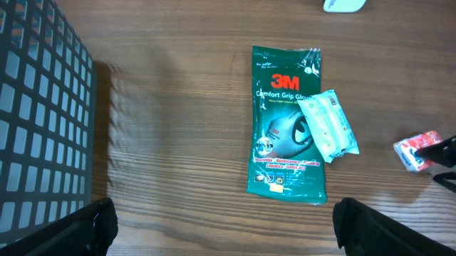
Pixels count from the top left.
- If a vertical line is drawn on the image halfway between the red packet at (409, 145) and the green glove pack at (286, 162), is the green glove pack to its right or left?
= left
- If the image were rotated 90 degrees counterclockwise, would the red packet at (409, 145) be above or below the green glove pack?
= above
